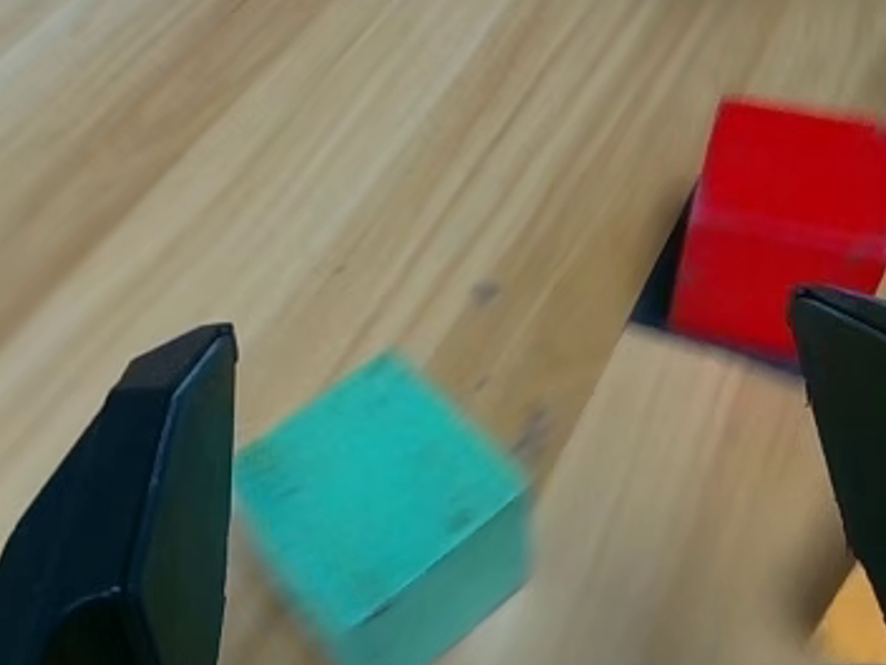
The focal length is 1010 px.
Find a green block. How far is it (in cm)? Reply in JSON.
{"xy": [383, 510], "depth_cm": 17.9}
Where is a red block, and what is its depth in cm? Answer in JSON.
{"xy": [791, 207], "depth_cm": 20.7}
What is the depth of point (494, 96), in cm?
30.1
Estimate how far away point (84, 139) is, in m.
0.305
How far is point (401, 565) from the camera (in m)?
0.172
